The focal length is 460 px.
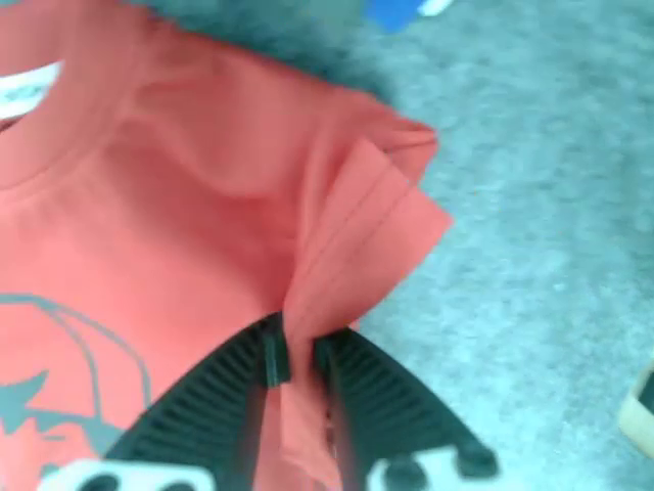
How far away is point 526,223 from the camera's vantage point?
152mm

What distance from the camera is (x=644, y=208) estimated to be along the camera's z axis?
0.486 feet

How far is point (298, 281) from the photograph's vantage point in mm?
130

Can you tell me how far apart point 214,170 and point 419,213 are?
0.060m

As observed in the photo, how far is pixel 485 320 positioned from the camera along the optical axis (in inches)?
6.63

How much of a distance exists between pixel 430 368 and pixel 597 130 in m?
0.100

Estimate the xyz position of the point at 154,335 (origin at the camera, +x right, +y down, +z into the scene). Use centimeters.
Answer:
(-5.5, 2.9, 15.1)

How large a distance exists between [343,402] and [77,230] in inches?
3.86

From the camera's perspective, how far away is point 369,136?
12.4cm

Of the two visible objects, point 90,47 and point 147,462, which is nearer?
point 147,462

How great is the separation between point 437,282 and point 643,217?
0.068 metres

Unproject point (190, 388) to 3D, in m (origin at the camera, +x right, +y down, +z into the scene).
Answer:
(-0.029, 0.030, 0.099)

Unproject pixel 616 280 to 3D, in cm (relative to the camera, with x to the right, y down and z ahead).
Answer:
(10.0, 1.2, 15.8)

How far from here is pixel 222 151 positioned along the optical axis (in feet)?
0.433

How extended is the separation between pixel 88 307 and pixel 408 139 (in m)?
0.113

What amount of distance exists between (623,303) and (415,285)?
7.2 centimetres

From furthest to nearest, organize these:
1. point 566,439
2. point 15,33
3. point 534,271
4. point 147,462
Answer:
1. point 566,439
2. point 534,271
3. point 15,33
4. point 147,462

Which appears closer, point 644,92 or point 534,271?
point 644,92

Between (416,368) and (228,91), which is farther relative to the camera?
(416,368)

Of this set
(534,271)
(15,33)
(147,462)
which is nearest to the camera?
(147,462)

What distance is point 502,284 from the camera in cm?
16.2

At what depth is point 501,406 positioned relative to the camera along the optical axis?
184mm

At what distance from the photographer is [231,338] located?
117mm
